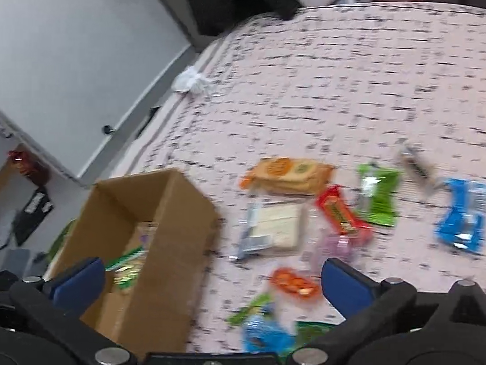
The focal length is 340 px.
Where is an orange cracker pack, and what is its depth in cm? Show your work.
Position in the image: (286, 175)
Edge pixels: (286, 194), (288, 157)
Size in pixels = √((288 − 286)² + (194 − 157)²) = 37 px
Actual size ≈ 4.1 cm
Distance from the camera = focal length × actual size / size in pixels = 340 × 4.1 / 37 = 37.7 cm
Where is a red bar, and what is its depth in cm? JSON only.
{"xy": [340, 215], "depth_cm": 30.1}
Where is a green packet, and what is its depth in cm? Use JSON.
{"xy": [376, 192], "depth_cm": 28.1}
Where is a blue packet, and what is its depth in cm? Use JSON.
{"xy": [464, 215], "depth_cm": 22.1}
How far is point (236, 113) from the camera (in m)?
0.501
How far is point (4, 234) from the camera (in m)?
1.740
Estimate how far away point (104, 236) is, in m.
0.434
